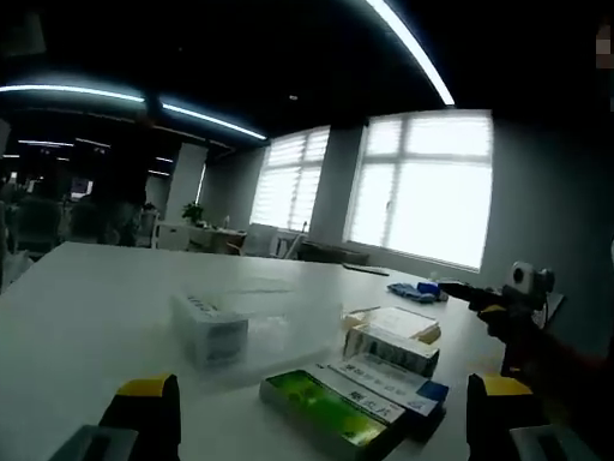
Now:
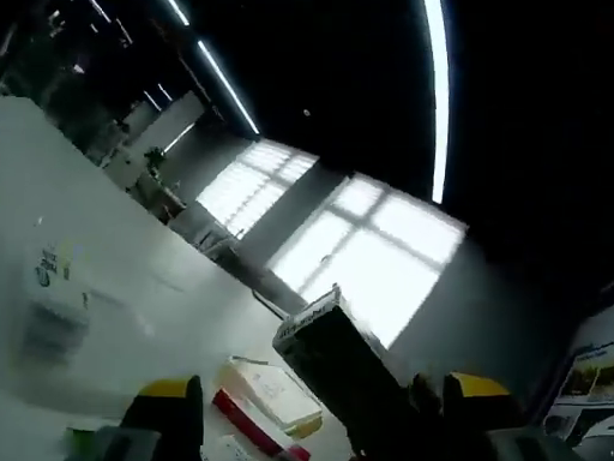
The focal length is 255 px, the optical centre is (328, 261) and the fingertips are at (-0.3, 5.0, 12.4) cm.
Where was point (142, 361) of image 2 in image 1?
[290, 339]
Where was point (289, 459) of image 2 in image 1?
[423, 355]
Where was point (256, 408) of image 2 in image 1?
[383, 335]
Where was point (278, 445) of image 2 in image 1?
[410, 351]
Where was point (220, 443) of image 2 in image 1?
[362, 356]
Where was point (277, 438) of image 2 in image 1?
[408, 347]
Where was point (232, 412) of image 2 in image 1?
[365, 343]
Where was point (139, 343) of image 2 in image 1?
[280, 330]
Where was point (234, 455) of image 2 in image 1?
[372, 361]
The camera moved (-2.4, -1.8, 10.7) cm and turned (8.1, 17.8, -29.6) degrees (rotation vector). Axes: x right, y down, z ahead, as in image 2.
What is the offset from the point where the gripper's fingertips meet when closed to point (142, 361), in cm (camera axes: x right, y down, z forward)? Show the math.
In image 1: (290, 339)
Lens distortion: too large to triangulate
Depth by eye: about 21.1 cm
Right of the camera: about -20.7 cm
Down from the camera: about 11.2 cm
From the fingertips = (right, down, depth) - fingertips = (-20.7, 11.2, 21.1) - (-0.3, 5.0, 12.4) = (-20.4, 6.2, 8.7) cm
Between the fingers? no
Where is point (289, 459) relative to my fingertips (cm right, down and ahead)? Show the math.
In image 1: (423, 355)
Lens distortion: too large to triangulate
Depth by eye: about 23.4 cm
Right of the camera: about -4.6 cm
Down from the camera: about 23.6 cm
From the fingertips = (right, down, depth) - fingertips = (-4.6, 23.6, 23.4) - (-0.3, 5.0, 12.4) = (-4.3, 18.6, 11.0) cm
Between the fingers? no
